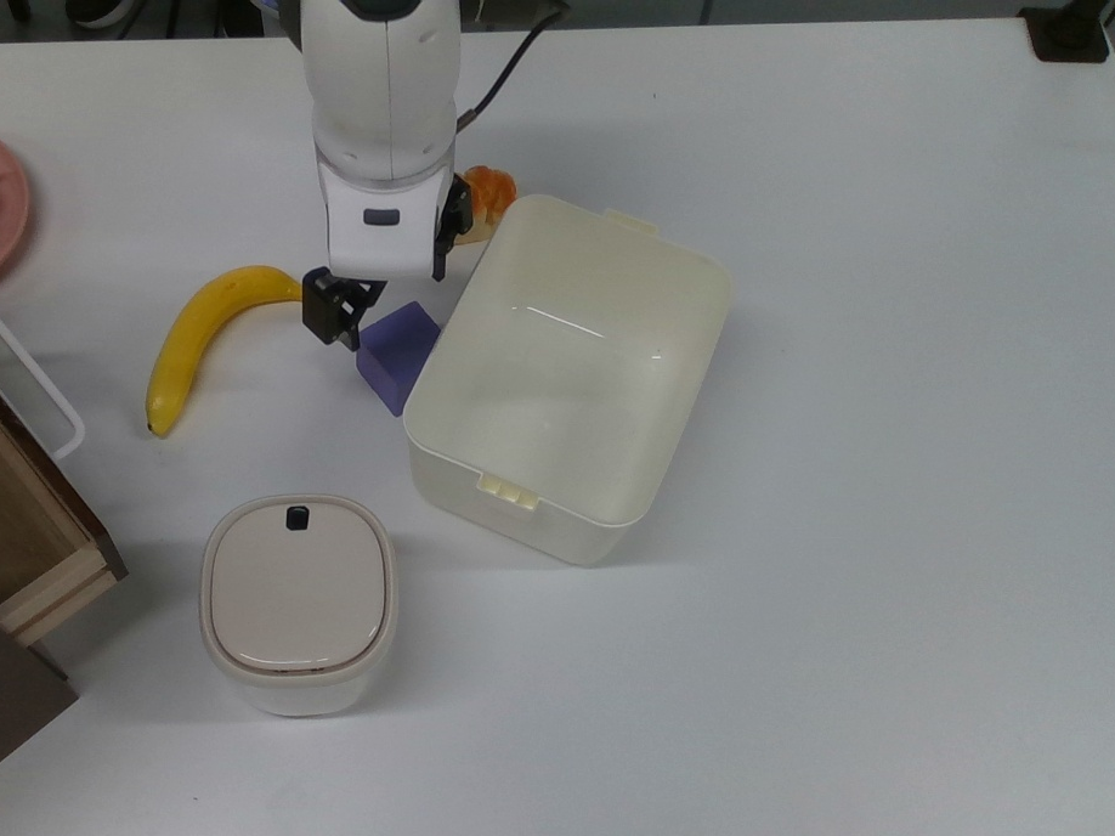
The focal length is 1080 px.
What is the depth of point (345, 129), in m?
0.605
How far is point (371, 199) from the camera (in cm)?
64.4
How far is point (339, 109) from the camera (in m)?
0.589
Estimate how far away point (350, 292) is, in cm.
78.2
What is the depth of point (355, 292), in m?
0.782
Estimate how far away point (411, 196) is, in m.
0.644
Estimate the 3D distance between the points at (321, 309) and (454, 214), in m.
0.128
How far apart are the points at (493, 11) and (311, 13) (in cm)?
13.8
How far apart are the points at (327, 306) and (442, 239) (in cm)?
11.5
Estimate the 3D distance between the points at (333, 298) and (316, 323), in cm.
4.8
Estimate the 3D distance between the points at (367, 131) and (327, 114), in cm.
2.5
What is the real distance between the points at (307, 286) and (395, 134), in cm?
17.4
